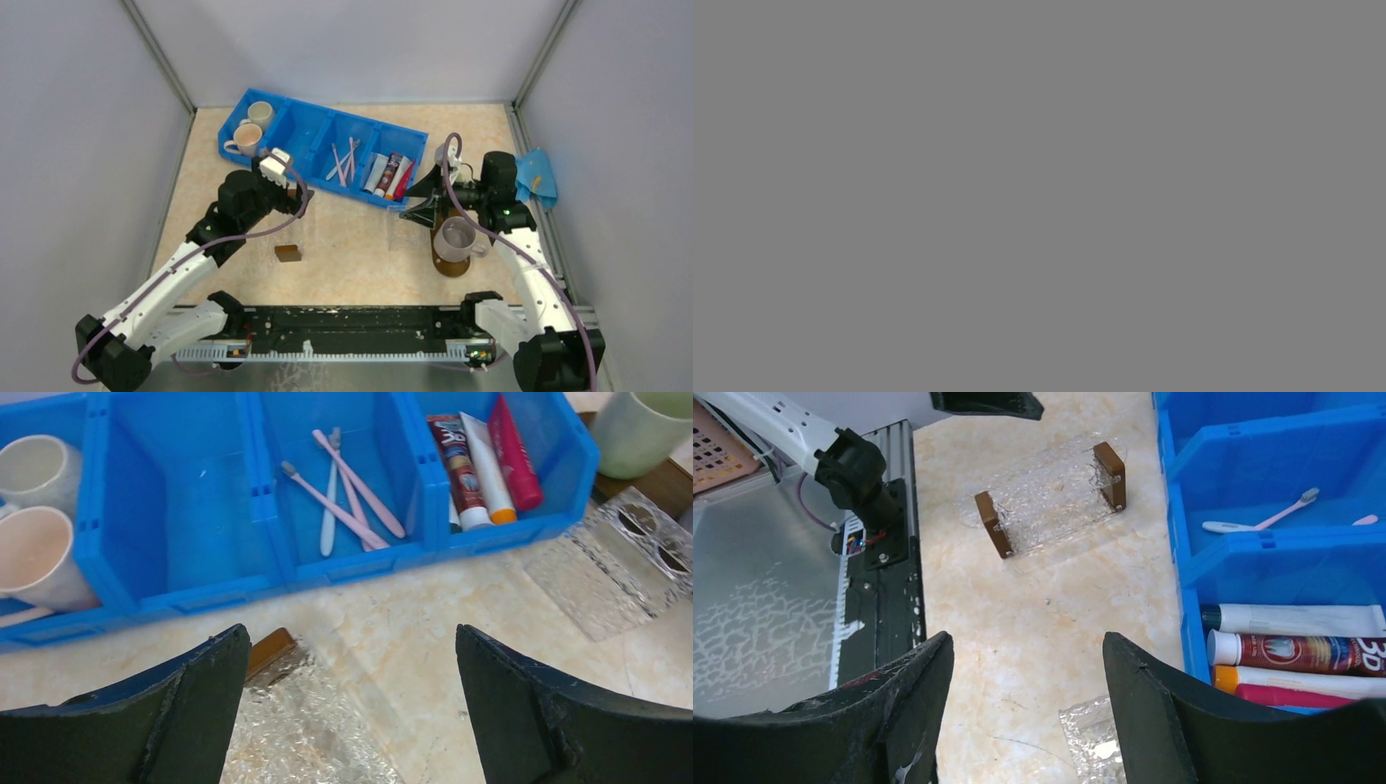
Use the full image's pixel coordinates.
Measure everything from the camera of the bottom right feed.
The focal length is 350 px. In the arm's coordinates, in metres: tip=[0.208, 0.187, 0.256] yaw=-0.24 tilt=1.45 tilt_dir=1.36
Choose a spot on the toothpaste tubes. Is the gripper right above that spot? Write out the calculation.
Toothpaste tubes: at (1295, 641)
Where the gripper would land: (1083, 743)
Gap right in the image ≈ 0.206 m
Gap up in the image ≈ 0.074 m
Image right, in the arm's axes = (cos(yaw), sin(yaw)) = (cos(-0.24), sin(-0.24)) = (0.971, -0.238)
Image up, in the arm's axes = (-sin(yaw), cos(yaw)) = (0.238, 0.971)
Move = gap right × image right + gap up × image up = 0.206 × (0.971, -0.238) + 0.074 × (0.238, 0.971) = (0.218, 0.023) m
Goal = tip + move = (0.208, 0.187) + (0.218, 0.023) = (0.426, 0.210) m
Length of the move = √(0.218² + 0.023²) = 0.219 m
Lined up (within 0.02 m)? 0.219 ≥ 0.02, so no
